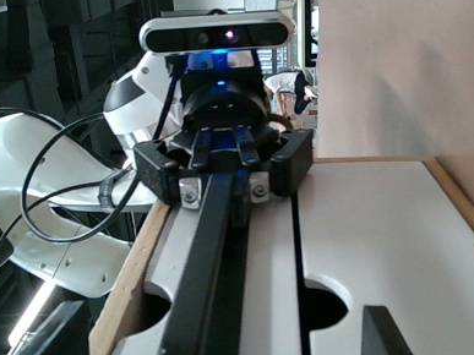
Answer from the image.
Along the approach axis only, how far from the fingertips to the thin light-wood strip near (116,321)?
4.4 cm
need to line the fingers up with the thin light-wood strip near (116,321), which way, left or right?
left
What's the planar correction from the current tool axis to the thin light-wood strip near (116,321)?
left by 5.2 cm, down by 2.5 cm
